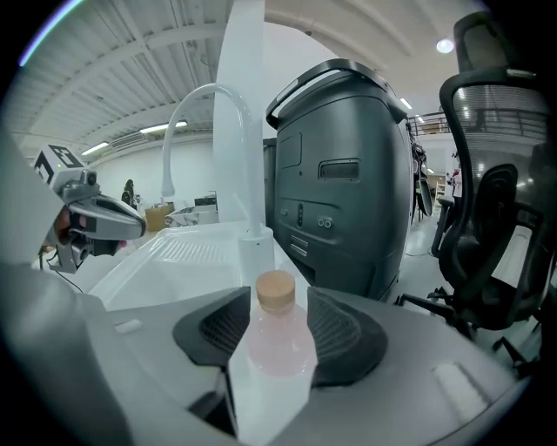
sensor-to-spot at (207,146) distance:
303 cm.
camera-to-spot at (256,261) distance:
18 cm.
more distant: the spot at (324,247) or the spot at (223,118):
The spot at (223,118).
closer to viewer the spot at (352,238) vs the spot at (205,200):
The spot at (352,238).
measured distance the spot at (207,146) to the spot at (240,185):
352 cm.
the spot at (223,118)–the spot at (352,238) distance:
73 cm.
